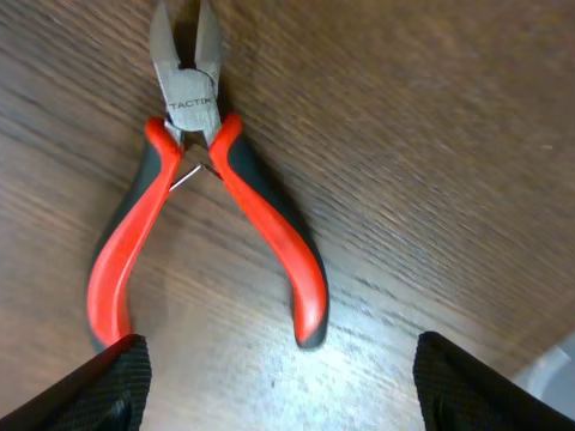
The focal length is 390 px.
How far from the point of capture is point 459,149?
4.76 inches

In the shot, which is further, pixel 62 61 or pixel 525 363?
pixel 525 363

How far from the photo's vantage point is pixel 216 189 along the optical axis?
0.386 feet

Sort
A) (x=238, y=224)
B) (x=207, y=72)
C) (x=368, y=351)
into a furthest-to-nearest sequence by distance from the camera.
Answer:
(x=368, y=351) → (x=238, y=224) → (x=207, y=72)

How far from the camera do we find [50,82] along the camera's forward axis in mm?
100

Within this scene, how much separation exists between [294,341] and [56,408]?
3.75 inches

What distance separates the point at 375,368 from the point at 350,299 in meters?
0.04

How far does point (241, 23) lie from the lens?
0.328ft

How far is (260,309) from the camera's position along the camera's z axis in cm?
13.7

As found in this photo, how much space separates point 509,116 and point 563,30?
0.03 meters

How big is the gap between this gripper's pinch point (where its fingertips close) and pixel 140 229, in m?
0.05

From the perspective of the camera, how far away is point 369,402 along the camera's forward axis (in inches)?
6.42

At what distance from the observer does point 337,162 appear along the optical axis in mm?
118

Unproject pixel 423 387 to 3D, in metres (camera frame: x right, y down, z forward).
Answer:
(0.032, 0.041, 0.092)

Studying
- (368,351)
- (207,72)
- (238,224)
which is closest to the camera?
(207,72)

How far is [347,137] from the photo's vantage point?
11.6 cm

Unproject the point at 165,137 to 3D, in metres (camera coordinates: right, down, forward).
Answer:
(-0.031, -0.020, 0.099)

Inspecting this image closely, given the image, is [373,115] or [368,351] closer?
[373,115]

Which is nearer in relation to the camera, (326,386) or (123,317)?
(123,317)

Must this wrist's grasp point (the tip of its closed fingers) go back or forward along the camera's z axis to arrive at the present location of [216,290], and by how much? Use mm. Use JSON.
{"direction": "forward", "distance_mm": 37}

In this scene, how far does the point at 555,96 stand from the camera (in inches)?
4.63

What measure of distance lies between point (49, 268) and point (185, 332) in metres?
0.05

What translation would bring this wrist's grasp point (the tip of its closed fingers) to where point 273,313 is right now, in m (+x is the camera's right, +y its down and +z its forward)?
(-0.003, 0.001, 0.044)

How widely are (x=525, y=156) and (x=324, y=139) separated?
0.217ft

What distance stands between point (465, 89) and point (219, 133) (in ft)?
0.24

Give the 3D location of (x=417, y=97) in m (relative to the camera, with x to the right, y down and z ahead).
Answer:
(0.038, -0.034, 0.113)

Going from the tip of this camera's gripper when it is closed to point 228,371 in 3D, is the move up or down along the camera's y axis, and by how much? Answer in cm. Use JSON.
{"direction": "down", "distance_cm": 2.5}
